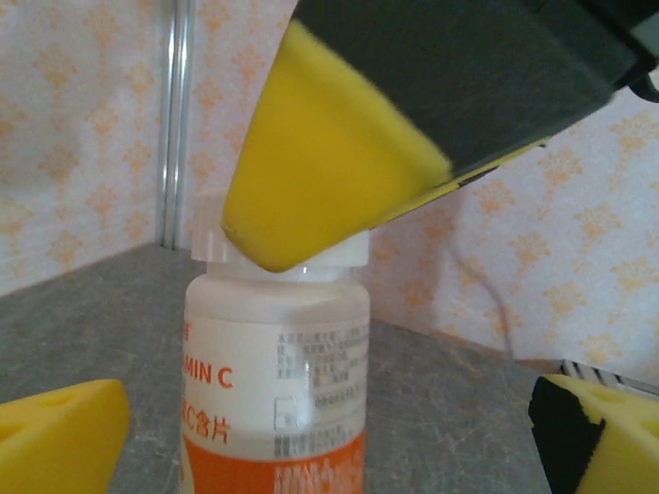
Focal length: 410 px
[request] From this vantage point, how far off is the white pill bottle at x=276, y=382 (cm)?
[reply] 8.2 cm
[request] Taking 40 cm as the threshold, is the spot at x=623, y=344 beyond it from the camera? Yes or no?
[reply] yes
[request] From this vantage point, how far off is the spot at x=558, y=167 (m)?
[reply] 0.562 m
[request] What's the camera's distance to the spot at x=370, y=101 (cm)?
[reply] 6.4 cm
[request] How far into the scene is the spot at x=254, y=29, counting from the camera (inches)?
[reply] 25.2 in
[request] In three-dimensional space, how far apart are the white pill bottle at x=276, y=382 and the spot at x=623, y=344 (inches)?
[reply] 27.5 in
